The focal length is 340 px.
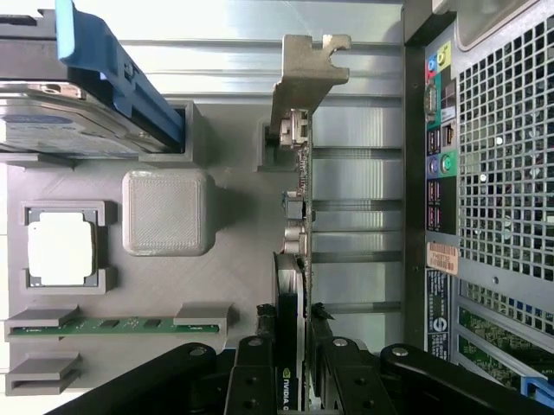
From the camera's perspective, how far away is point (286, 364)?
0.13 metres

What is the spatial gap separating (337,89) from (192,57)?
0.11m

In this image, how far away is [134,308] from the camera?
0.25 meters

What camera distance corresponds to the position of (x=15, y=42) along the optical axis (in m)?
0.10

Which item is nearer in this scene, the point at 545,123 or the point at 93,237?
the point at 545,123

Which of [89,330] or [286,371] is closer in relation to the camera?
[286,371]

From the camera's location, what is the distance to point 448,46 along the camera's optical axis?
21.4 cm

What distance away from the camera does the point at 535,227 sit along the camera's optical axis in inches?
5.95

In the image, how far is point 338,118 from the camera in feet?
0.85

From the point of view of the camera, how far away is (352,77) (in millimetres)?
259

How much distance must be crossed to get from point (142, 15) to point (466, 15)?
22.0 cm

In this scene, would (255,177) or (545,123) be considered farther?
(255,177)

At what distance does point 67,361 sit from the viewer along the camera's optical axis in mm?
240

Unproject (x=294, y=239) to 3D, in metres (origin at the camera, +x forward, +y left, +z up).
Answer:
(0.150, -0.008, -0.012)

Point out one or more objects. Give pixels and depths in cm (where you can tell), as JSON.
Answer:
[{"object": "computer case", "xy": [502, 173], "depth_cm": 17.0}, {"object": "gpu", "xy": [296, 225]}, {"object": "processor", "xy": [60, 247], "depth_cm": 23.1}, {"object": "memory stick", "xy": [113, 325], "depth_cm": 23.5}, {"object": "hard drive", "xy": [61, 121], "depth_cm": 13.6}, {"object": "gray holder", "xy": [235, 277], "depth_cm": 25.5}]

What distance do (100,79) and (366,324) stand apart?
0.787ft

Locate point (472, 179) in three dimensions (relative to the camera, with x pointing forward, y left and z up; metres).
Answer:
(0.194, -0.112, 0.018)

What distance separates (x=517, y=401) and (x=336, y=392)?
40 mm
